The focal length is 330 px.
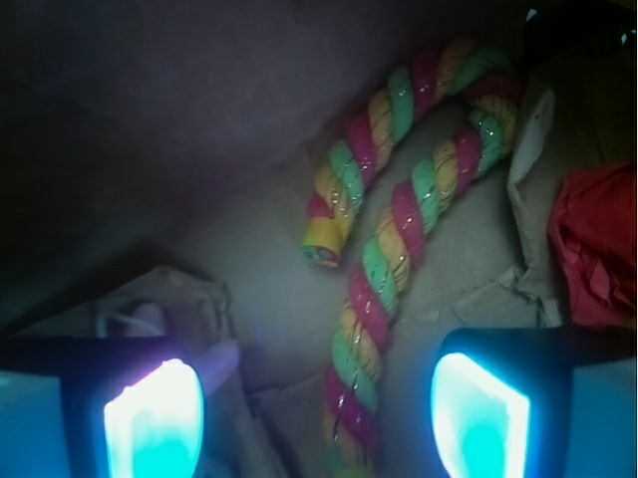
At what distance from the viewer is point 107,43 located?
66 millimetres

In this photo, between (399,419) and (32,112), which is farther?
(399,419)

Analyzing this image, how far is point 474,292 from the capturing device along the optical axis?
0.381 feet

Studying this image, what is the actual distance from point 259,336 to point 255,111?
7.6 cm

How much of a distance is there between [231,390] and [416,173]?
97 mm

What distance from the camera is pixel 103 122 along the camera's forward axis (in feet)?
0.264

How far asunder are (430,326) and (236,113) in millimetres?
97

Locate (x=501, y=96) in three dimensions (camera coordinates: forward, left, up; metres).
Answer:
(0.105, -0.067, 0.049)

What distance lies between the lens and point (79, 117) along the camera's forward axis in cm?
7.6

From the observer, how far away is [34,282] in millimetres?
108

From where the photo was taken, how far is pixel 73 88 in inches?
2.75

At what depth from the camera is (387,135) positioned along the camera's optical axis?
0.347 ft

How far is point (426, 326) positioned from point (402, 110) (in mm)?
74

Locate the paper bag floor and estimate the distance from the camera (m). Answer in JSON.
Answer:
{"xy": [249, 289], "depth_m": 0.120}

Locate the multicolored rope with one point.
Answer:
(394, 239)

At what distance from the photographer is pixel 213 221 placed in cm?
12.2

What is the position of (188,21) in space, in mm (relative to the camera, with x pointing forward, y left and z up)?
(73, 26, 51)

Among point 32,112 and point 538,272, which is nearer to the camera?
point 32,112
